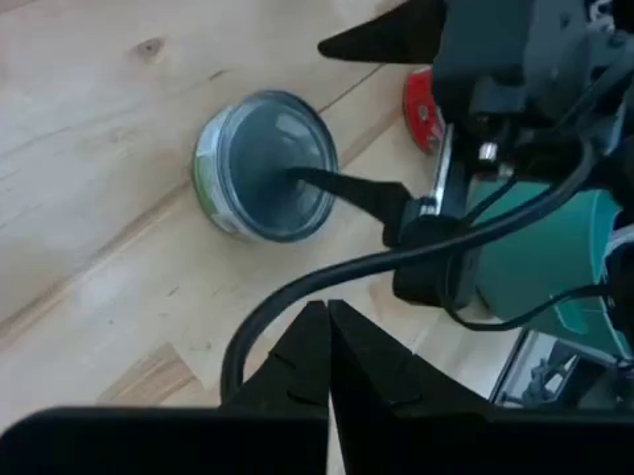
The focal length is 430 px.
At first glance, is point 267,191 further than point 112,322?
Yes

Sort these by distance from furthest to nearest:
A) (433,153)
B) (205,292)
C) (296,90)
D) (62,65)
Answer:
(433,153) → (296,90) → (205,292) → (62,65)

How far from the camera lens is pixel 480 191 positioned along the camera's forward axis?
1.155ft

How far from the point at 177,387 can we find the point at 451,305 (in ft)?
0.494

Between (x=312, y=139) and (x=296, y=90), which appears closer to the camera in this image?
(x=312, y=139)

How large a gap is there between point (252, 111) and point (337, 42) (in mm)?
66

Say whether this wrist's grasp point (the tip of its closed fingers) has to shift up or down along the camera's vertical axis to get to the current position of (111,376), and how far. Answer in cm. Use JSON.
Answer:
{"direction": "down", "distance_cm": 4.9}

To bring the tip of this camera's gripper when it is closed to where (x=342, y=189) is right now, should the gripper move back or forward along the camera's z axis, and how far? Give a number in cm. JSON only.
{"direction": "forward", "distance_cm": 11.6}

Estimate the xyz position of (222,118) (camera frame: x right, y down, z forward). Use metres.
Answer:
(-0.051, -0.064, 0.226)

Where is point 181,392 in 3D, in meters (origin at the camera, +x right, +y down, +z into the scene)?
(-0.075, 0.086, 0.231)

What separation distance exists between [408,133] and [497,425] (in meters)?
0.361

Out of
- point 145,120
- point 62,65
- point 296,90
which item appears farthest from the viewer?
point 296,90

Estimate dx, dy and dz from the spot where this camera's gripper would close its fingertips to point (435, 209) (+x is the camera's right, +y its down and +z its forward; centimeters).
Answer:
(5.3, -3.4, 9.8)

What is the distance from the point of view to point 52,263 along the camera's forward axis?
7.38 inches

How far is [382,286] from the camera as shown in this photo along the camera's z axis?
34.8 cm

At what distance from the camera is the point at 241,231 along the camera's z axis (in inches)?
9.50

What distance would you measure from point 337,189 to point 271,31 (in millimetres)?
124

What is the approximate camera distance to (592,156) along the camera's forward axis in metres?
0.164

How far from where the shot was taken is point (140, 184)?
216 millimetres

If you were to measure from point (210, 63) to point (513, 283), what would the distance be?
1.037 feet

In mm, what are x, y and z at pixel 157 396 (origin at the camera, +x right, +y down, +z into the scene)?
(-85, 85, 222)

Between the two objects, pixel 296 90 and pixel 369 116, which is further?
pixel 369 116

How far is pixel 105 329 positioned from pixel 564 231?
1.090 ft

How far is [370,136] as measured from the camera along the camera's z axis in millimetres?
341

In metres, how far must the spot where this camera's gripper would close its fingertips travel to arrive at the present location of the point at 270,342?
0.172

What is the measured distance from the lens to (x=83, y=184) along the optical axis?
0.645 ft

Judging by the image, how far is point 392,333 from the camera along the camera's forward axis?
0.359m
